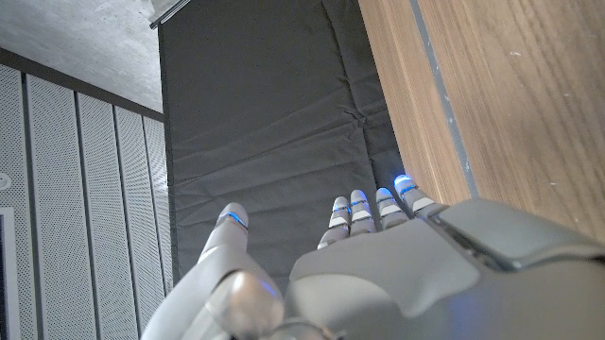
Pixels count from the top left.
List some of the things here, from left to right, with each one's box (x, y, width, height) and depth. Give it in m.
black fabric curtain: [161, 0, 243, 292], 0.722 m
wooden panel: [359, 0, 110, 203], 0.319 m

